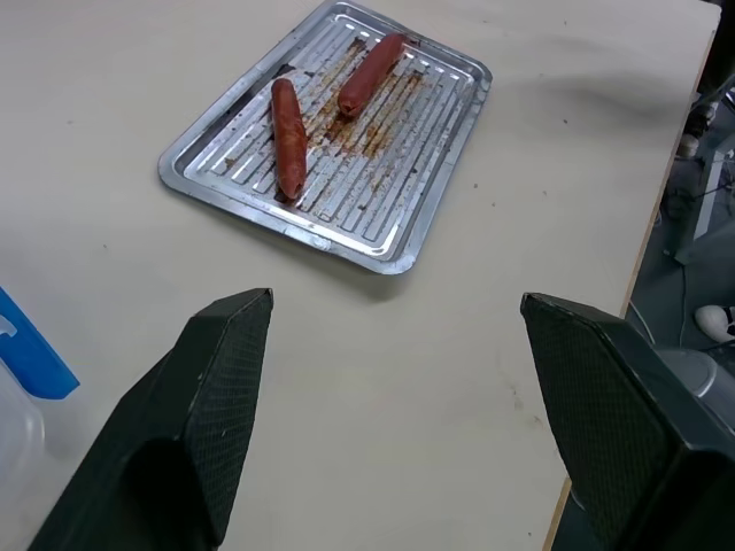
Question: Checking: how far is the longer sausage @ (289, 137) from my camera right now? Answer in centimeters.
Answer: ~24.3 cm.

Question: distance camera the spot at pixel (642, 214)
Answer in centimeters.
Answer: ~29.9 cm.

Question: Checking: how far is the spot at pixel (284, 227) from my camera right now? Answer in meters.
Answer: ~0.219 m.

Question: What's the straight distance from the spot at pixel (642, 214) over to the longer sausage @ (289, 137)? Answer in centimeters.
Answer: ~23.6 cm.

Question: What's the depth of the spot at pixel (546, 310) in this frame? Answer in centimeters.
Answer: ~9.3 cm.

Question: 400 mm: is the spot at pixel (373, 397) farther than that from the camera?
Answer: No.

